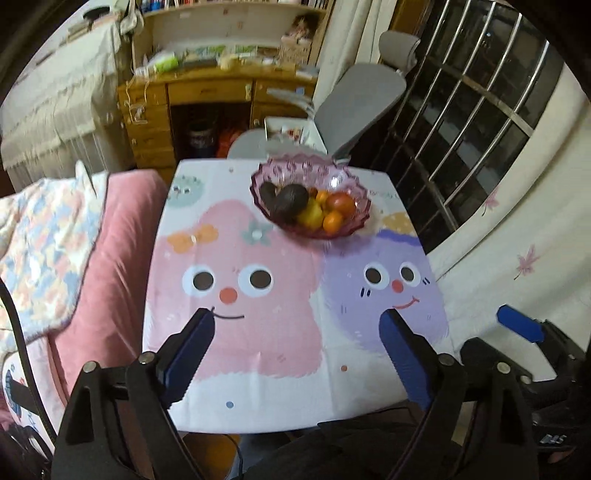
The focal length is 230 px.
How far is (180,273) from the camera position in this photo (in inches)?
16.26

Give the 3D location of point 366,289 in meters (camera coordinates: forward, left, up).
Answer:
(0.470, -0.156, -0.083)

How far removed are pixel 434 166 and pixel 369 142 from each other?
0.469 meters

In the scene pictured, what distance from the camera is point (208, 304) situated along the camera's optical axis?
39.4cm

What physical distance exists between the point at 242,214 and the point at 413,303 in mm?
452

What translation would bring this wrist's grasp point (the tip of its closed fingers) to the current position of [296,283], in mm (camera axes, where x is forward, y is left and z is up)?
(320, -5, -30)

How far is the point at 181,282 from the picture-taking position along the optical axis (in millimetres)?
405

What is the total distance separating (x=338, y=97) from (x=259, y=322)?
94.9 centimetres

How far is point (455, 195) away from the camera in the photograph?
55.7 centimetres

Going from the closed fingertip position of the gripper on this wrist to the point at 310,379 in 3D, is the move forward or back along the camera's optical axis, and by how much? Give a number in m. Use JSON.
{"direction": "forward", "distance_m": 0.225}

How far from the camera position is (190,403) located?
293 millimetres

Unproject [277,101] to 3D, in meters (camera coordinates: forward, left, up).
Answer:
(1.076, 0.094, 0.838)

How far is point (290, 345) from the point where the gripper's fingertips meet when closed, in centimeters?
28.7

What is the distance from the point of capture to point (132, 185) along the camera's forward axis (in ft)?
2.152

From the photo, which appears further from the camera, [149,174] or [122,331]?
[149,174]

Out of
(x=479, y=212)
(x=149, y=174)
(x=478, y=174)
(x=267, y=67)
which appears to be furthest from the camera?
(x=267, y=67)

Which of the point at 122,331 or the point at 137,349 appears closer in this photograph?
the point at 122,331

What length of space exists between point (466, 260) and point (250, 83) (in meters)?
1.243

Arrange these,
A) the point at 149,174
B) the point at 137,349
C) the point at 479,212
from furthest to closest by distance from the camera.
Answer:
the point at 149,174 → the point at 137,349 → the point at 479,212

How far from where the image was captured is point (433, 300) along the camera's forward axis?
0.484 m

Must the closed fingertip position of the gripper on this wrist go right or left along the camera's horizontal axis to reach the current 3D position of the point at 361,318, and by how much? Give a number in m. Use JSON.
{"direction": "right", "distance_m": 0.137}

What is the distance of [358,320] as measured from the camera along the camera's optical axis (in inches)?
16.92

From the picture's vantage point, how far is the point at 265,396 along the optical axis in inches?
12.93

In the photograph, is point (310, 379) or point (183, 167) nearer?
point (310, 379)

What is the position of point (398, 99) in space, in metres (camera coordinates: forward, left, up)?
(0.524, -0.314, 0.458)

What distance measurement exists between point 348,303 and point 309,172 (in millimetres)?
349

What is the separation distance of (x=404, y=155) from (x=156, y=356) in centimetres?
96.7
